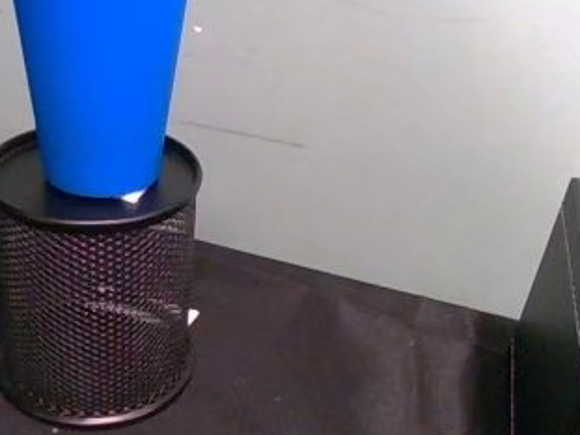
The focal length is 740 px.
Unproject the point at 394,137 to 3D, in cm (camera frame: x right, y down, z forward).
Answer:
(8.5, -6.7, 63.9)

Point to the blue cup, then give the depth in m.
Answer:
[101,64], 0.227 m

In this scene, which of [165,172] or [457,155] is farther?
[457,155]

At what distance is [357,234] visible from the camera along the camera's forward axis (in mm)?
691

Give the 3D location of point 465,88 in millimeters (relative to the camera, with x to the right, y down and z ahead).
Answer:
(134, -100, 605)

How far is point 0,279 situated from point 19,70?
1.642ft

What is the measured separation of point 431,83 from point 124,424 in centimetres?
41.2

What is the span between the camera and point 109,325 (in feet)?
0.865

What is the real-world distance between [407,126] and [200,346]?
1.143ft

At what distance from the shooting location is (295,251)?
28.32 inches

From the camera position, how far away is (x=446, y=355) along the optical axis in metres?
0.359

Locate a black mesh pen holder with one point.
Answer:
(94, 292)

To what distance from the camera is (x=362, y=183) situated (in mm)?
667

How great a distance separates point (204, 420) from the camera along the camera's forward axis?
0.301m

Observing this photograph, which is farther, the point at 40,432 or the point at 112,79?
the point at 40,432

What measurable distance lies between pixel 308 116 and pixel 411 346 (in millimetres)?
328

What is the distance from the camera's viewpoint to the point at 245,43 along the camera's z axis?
2.086 feet

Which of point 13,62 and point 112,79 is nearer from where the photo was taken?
point 112,79

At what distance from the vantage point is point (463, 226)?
2.168ft
